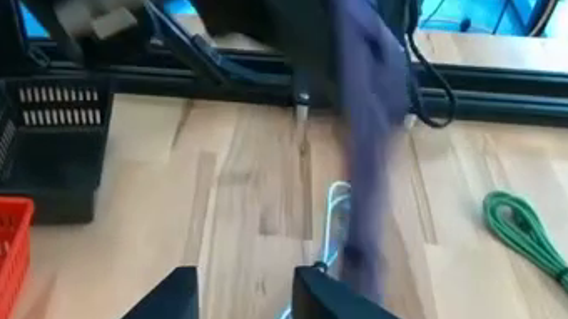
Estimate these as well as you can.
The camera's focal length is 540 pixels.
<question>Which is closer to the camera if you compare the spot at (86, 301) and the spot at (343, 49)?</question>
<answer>The spot at (343, 49)</answer>
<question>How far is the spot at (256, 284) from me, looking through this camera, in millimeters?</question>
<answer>401 mm</answer>
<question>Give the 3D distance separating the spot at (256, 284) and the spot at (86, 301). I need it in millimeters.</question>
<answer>126 mm</answer>
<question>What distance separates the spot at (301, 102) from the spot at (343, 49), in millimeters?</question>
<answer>414 mm</answer>
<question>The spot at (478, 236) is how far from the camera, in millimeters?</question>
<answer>464 mm</answer>
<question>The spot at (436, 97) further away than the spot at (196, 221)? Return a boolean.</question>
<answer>True</answer>
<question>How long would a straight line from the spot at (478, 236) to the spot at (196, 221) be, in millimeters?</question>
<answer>230 mm</answer>
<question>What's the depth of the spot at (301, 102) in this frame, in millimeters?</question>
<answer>556 mm</answer>
